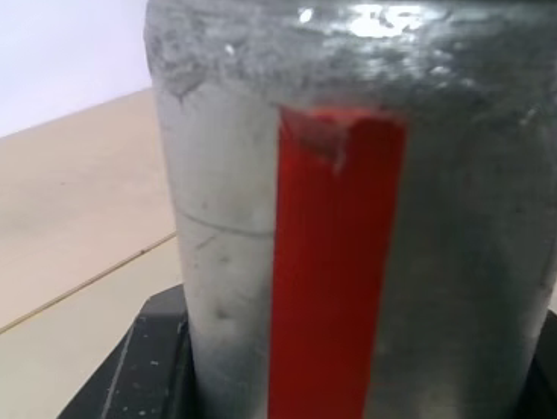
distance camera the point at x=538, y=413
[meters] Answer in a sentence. The z-distance from the camera to the point at x=538, y=413 is 0.065 m.
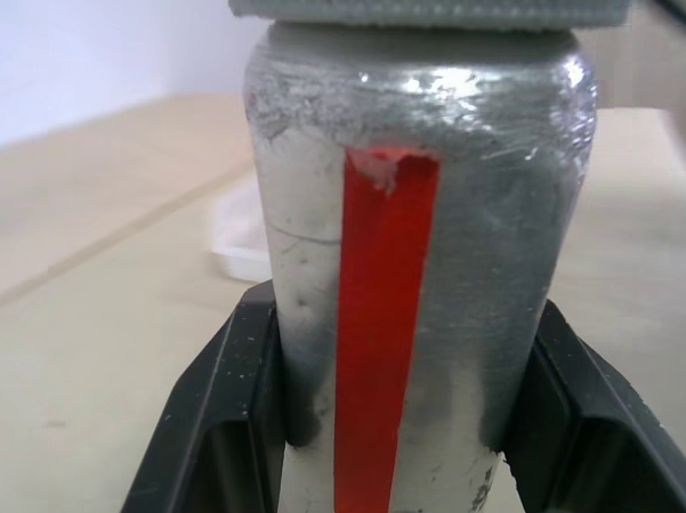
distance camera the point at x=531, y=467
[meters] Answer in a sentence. The z-distance from the camera to the point at x=531, y=467 is 0.069 m.
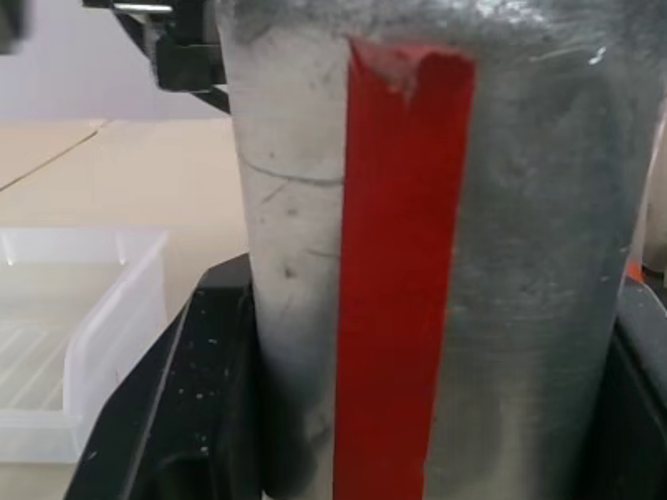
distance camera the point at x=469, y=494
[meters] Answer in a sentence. The z-distance from the camera to the point at x=469, y=494 is 0.071 m.
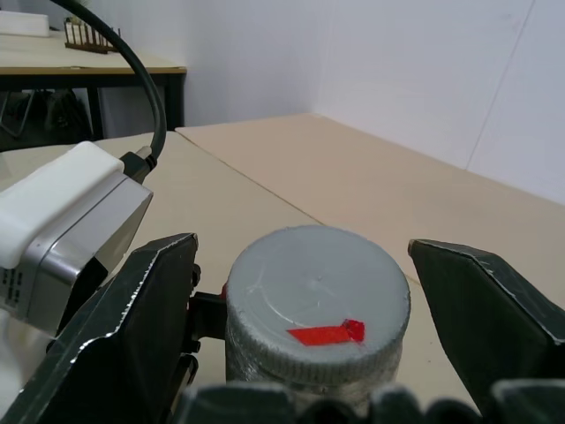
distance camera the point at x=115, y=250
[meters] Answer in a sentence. The z-distance from the camera to the point at x=115, y=250 is 0.112 m.
